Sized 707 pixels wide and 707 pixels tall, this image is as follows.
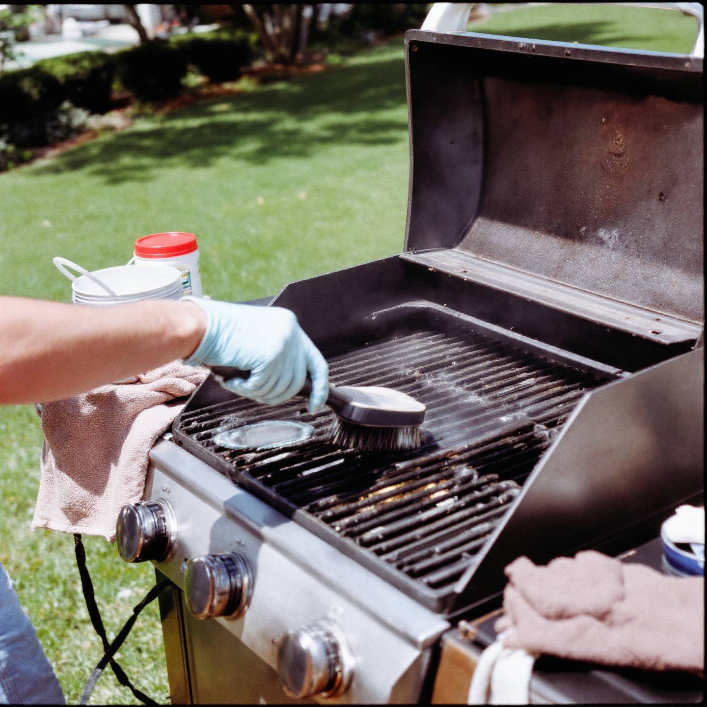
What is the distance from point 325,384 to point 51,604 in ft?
6.50

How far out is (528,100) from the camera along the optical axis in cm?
203

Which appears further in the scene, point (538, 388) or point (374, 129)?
point (374, 129)

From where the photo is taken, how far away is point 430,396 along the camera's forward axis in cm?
184

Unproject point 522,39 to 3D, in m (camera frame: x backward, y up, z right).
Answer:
(-1.86, 0.73, 0.39)

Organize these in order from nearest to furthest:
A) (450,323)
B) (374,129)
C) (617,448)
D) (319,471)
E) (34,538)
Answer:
(617,448)
(319,471)
(450,323)
(34,538)
(374,129)

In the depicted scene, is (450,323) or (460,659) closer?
(460,659)

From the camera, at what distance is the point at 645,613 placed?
41.6 inches

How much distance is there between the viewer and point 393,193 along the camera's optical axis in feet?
24.7

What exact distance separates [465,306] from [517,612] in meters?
1.15

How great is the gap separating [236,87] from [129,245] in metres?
7.33

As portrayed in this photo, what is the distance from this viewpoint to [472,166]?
221 cm

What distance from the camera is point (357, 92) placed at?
39.2 feet

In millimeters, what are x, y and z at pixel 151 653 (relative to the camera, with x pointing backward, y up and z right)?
(-2789, -1041, -700)

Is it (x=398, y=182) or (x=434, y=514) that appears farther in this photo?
(x=398, y=182)

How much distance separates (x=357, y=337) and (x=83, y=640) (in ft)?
5.27

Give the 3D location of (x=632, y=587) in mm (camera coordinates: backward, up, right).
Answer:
(-1088, -316, 377)

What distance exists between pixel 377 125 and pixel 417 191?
8.23m

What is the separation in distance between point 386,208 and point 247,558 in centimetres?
598

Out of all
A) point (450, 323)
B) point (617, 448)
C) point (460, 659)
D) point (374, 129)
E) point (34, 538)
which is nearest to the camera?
point (460, 659)

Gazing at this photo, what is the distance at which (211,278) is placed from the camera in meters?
5.75

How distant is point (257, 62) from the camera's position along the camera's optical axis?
14.8m

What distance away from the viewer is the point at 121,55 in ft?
38.4
